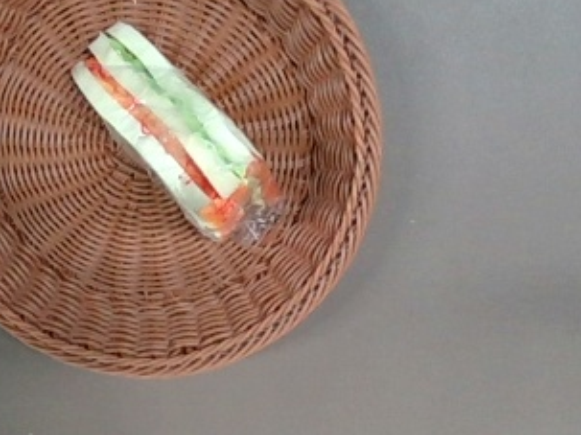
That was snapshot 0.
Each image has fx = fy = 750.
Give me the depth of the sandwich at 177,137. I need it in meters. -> 0.405
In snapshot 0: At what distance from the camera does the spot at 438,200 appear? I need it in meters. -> 0.526
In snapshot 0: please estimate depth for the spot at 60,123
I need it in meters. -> 0.487
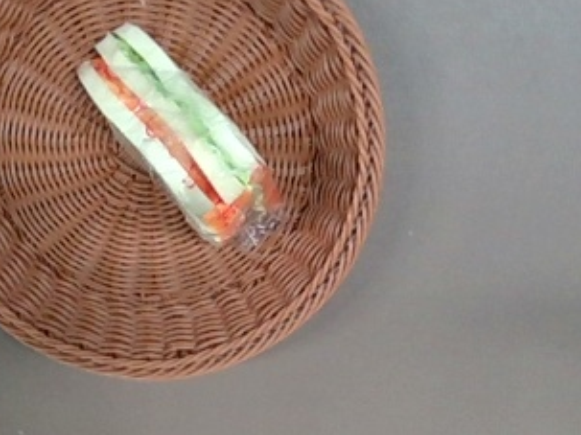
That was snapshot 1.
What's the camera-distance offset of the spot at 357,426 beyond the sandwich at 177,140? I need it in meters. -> 0.152
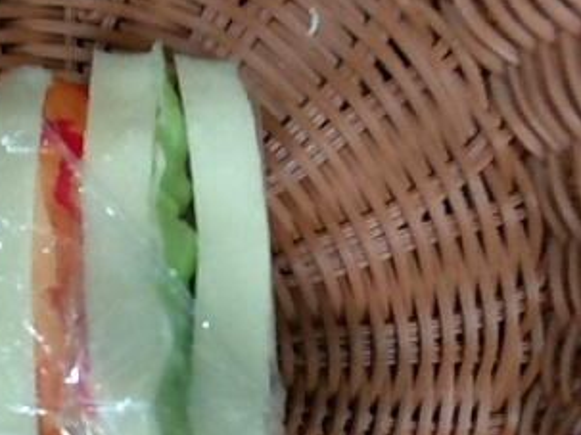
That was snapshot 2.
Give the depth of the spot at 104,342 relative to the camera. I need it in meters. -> 0.110
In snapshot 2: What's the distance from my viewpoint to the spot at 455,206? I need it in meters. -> 0.161
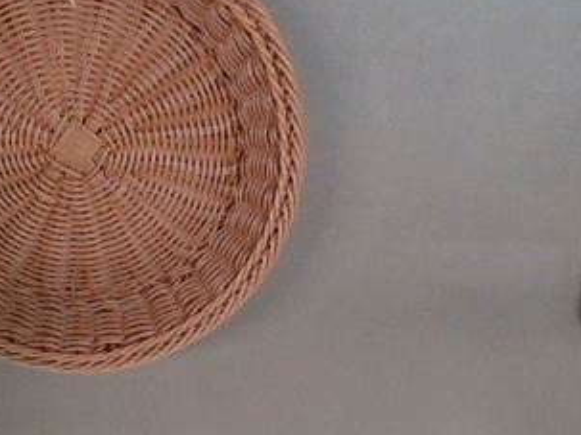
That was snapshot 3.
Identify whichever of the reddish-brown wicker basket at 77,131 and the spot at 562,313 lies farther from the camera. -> spot at 562,313
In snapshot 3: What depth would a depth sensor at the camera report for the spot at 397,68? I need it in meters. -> 0.527
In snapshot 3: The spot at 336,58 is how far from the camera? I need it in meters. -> 0.520
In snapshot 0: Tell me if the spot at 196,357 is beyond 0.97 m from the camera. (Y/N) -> N
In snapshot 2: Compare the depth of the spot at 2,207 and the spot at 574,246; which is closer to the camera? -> spot at 2,207
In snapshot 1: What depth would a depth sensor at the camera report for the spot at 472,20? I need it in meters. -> 0.504
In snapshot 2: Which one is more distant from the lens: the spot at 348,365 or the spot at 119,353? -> spot at 348,365
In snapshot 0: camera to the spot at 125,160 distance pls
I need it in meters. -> 0.490
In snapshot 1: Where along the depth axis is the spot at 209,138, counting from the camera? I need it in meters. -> 0.402
